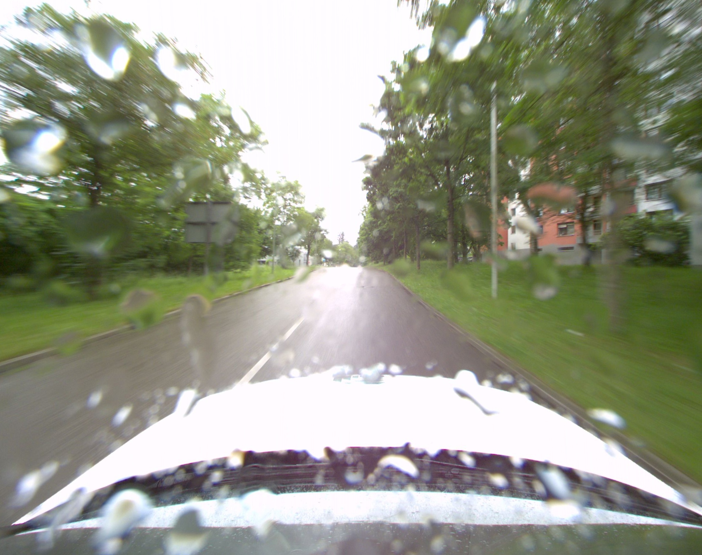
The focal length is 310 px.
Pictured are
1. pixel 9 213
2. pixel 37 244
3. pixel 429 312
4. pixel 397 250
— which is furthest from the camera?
pixel 397 250

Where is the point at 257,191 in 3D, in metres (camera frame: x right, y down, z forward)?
(-7.17, -6.58, 23.77)

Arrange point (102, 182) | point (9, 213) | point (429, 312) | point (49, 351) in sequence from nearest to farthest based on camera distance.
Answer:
point (49, 351) < point (429, 312) < point (102, 182) < point (9, 213)

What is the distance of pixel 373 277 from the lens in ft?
79.6

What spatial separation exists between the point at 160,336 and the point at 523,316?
7.35m

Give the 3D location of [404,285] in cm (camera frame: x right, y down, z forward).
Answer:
(272, 38, 1605)

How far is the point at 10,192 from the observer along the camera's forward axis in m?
14.6

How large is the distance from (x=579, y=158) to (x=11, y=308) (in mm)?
12958

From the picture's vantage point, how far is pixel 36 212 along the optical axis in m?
15.6

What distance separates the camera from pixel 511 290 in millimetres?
9775

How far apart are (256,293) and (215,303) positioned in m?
3.28

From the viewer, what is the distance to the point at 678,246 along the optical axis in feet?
63.9

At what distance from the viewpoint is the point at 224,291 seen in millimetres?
12921

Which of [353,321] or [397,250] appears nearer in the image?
[353,321]

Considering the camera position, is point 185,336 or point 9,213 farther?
point 9,213

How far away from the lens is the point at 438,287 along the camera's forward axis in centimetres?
1325

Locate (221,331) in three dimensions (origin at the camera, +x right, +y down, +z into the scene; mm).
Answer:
(-2606, 1060, 6459)

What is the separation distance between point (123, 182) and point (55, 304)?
4725 millimetres

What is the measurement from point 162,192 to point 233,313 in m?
15.7

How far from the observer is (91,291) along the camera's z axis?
10639 mm

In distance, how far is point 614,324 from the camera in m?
5.02

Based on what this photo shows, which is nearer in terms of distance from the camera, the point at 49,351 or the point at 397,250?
the point at 49,351

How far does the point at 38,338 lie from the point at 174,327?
215 cm
